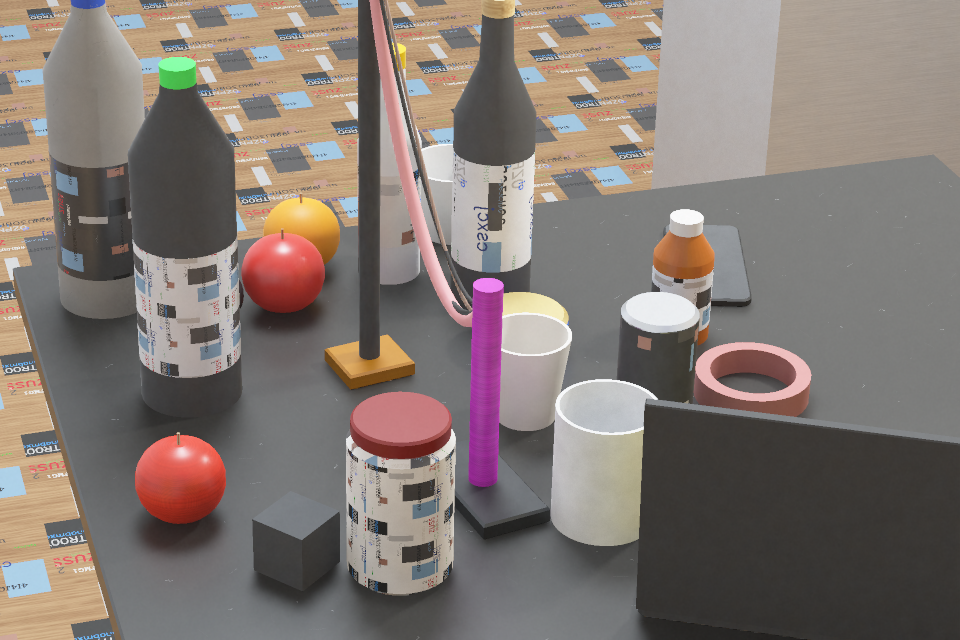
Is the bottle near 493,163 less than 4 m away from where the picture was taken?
yes
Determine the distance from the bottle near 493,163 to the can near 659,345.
0.28 m
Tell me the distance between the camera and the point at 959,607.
1.66 m
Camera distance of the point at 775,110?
3.39 m
